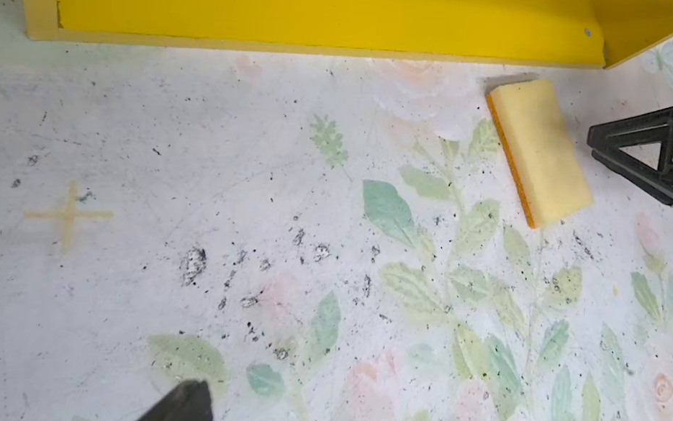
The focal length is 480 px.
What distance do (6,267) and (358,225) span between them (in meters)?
0.170

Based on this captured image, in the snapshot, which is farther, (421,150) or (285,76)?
(421,150)

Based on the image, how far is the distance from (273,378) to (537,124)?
10.86 inches

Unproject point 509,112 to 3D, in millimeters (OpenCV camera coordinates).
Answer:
(146, -77, 385)

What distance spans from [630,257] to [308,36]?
36.1 centimetres

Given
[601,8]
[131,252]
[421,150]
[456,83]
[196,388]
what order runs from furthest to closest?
[601,8] → [456,83] → [421,150] → [131,252] → [196,388]

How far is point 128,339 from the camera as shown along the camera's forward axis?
0.271 meters

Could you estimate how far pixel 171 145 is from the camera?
0.960ft

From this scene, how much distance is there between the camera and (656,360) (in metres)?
0.422

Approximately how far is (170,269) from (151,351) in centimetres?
3.6

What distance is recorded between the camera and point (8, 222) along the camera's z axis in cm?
26.1

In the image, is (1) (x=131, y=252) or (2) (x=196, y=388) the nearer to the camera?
(2) (x=196, y=388)

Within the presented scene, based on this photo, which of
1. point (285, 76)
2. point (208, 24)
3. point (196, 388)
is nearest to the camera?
point (196, 388)

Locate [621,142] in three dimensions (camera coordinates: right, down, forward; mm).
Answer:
(231, -50, 352)

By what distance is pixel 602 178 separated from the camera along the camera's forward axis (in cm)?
44.2

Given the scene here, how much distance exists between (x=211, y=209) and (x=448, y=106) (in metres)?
0.191

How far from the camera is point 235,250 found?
29.6 centimetres

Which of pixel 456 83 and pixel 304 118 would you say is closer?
pixel 304 118

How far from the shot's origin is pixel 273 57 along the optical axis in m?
0.325

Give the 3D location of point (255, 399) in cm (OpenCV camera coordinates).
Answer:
(-3.8, 8.9, 28.7)

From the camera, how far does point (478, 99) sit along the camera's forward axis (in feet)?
1.287

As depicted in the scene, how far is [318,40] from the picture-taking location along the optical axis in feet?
1.074

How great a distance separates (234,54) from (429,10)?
0.158 m
